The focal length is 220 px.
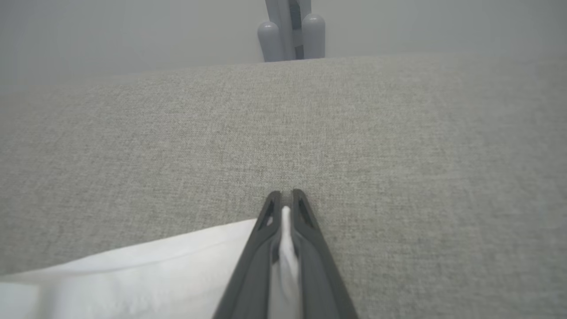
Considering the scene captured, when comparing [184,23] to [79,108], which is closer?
[79,108]

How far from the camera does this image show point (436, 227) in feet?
0.308

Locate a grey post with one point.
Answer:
[293, 30]

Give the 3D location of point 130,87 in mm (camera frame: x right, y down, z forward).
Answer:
(-124, -58, 175)

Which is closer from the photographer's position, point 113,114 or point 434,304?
point 434,304

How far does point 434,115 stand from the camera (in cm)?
12.4

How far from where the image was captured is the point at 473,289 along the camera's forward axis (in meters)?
0.081

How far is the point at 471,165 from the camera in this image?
10.8cm

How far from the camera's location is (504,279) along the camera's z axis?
81 mm

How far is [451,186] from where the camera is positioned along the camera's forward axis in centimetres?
10.3

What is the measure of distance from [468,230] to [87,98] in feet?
0.868

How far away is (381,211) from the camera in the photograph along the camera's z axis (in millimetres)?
98

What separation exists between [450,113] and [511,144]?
35 millimetres

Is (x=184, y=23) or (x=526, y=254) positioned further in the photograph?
(x=184, y=23)

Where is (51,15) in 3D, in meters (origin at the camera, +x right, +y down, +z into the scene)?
(-0.414, -0.255, 0.363)

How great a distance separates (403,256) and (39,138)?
238 mm

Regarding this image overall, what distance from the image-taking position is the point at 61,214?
10.9cm

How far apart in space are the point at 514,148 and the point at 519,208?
0.118ft
